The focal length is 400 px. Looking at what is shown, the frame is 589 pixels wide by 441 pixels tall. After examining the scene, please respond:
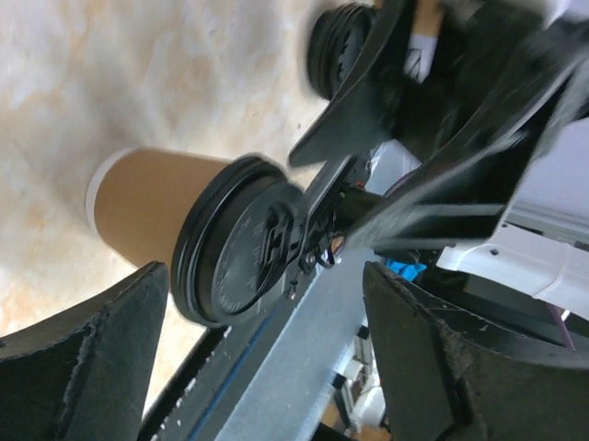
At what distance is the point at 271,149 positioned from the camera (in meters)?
0.37

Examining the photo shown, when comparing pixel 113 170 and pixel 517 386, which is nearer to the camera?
pixel 517 386

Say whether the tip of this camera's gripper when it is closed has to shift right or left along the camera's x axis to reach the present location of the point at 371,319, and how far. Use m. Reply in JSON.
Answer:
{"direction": "right", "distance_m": 0.038}

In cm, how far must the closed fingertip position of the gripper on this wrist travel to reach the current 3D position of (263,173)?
5.6

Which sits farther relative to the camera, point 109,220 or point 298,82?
point 298,82

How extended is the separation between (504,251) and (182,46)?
36.7 centimetres

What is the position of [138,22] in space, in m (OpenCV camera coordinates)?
(-0.085, -0.108, 0.209)

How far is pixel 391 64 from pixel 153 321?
0.636ft

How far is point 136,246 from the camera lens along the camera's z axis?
0.19 metres

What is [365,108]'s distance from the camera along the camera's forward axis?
247 millimetres

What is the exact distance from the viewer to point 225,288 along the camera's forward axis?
0.18 m

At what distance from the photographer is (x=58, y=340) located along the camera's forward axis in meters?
0.07

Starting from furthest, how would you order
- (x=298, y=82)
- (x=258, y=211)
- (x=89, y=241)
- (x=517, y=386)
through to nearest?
(x=298, y=82) > (x=89, y=241) > (x=258, y=211) > (x=517, y=386)

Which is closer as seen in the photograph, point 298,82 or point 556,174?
point 298,82

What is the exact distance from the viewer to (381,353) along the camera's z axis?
12.6cm

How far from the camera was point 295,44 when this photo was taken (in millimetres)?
349

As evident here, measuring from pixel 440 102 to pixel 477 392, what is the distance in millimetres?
194

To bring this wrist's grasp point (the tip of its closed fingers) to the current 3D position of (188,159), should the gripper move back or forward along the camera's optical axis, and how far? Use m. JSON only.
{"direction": "forward", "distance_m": 0.052}

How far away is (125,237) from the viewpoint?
0.646ft

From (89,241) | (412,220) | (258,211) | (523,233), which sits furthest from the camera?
(523,233)

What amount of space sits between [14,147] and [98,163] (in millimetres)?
46

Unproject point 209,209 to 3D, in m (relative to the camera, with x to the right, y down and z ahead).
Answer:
(-0.037, -0.005, 0.168)

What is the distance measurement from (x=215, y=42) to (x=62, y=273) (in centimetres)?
17.6

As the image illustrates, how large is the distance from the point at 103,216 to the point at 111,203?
0.01 metres

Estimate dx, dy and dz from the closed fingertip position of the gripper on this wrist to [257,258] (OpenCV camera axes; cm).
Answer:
(-0.7, -0.1, 4.4)

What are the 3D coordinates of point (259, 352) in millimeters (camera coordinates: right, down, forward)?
(-43, 159, 478)

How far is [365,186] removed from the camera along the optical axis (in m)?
0.61
